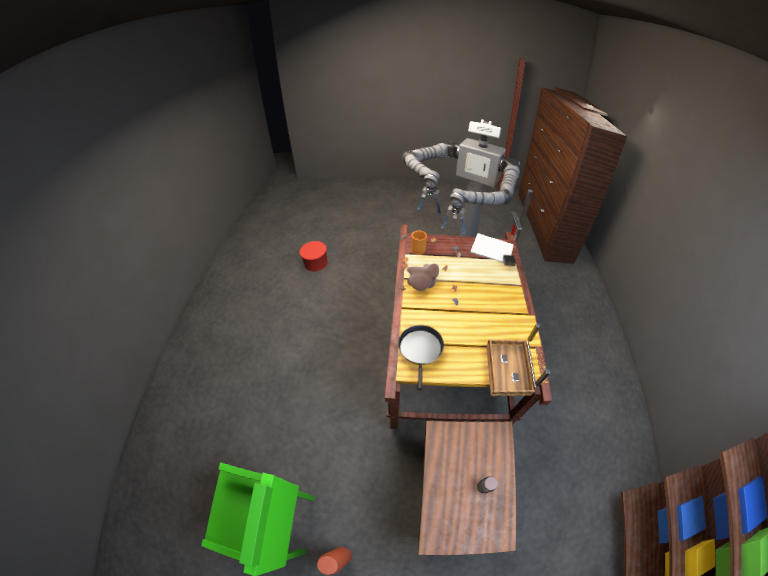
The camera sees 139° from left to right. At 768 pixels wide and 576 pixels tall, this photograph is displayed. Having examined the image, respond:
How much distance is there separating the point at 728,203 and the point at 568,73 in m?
2.591

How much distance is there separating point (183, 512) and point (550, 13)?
5.764 meters

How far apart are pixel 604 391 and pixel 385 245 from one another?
100.15 inches

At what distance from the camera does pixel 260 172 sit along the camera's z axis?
424.7 cm

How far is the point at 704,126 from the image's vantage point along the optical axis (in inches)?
48.35

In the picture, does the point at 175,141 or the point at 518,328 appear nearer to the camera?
the point at 518,328

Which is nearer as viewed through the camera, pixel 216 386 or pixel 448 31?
pixel 216 386

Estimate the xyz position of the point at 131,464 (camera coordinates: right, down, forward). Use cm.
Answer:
(-204.4, 142.9, 171.0)

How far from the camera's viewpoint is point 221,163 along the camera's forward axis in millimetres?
3222

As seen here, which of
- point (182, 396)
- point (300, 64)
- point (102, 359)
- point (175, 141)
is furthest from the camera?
point (300, 64)

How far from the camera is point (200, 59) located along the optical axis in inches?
92.38

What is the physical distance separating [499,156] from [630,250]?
1721 mm

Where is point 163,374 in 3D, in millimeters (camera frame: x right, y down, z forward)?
(-1969, 773, 2291)

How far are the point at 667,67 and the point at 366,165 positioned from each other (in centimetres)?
377.6

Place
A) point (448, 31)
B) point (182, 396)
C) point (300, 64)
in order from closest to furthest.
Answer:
point (182, 396) < point (448, 31) < point (300, 64)

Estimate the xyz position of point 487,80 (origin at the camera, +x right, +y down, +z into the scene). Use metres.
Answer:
(1.222, -2.449, 3.059)

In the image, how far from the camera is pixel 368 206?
3.814m

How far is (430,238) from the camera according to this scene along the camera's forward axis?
2.262 meters

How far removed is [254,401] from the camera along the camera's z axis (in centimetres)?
217.9

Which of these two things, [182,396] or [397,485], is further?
[182,396]

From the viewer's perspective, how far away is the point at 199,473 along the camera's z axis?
1761mm

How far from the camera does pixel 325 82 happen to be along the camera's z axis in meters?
3.271

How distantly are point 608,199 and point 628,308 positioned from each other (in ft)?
3.964
